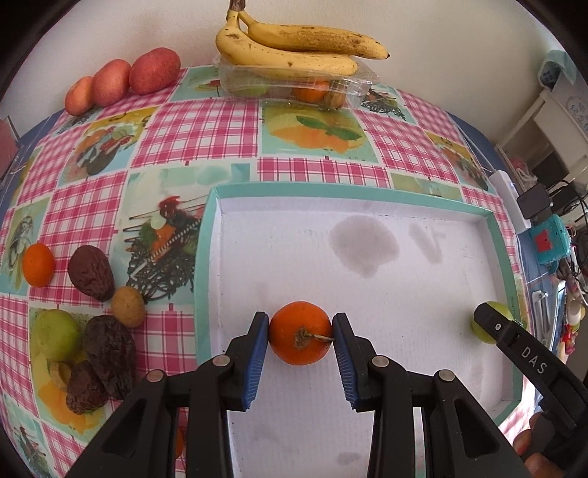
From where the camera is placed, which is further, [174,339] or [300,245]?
[300,245]

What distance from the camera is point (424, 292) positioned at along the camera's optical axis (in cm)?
16.2

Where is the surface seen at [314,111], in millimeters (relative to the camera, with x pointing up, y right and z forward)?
(167, 19, 216)

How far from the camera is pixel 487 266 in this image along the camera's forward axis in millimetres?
190

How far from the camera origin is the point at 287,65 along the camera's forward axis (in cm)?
16.1

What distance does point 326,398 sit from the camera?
0.405ft

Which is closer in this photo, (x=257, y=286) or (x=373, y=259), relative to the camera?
(x=257, y=286)

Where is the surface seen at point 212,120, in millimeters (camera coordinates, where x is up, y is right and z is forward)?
(140, -86, 185)

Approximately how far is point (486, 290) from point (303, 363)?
8.36 inches

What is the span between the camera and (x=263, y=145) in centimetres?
17.9

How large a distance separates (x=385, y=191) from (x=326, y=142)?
8.2cm

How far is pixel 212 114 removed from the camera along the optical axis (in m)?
0.189

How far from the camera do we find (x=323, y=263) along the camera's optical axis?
15.5 centimetres

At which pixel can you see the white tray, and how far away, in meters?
[404, 265], 0.167 meters

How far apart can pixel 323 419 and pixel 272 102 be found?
0.984 ft

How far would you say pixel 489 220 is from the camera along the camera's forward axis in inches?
7.42

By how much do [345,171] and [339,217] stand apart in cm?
4.8

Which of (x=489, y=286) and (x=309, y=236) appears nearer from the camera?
(x=309, y=236)
